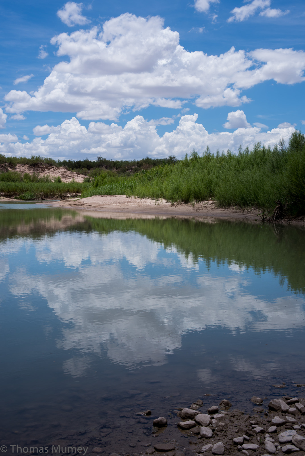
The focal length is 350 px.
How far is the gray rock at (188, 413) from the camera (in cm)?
236.3
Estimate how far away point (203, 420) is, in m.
2.289
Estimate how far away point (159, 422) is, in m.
2.293
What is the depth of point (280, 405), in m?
2.410
